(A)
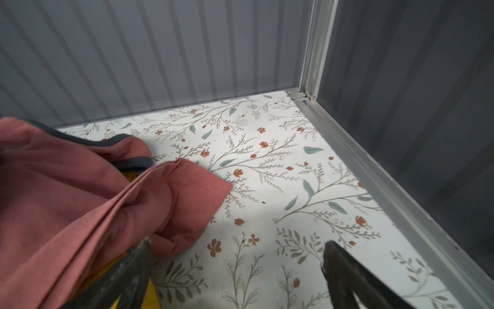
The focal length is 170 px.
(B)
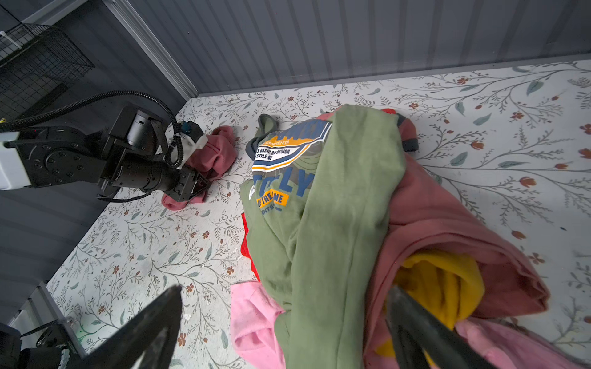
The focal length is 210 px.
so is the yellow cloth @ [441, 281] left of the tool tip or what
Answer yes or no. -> no
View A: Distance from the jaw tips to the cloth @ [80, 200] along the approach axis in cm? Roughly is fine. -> Something like 4 cm.
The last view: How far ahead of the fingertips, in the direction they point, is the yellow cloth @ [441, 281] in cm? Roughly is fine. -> 7 cm ahead.
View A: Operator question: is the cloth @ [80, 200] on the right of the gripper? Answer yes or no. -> no
